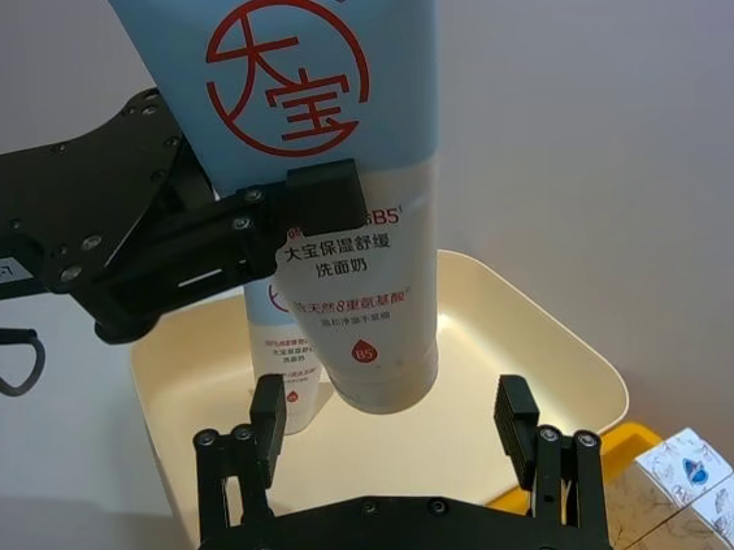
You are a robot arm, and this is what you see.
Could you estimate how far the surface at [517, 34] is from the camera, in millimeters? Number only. 434
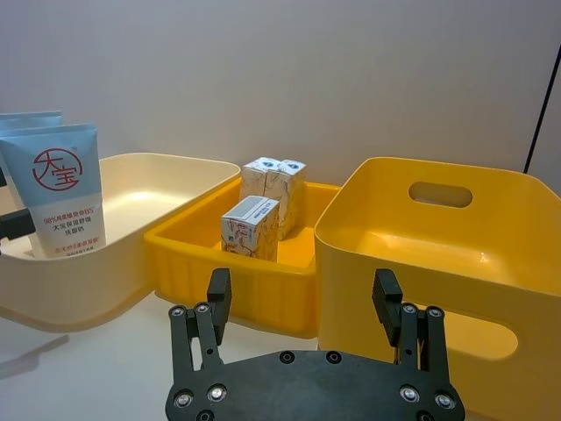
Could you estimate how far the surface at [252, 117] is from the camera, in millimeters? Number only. 534
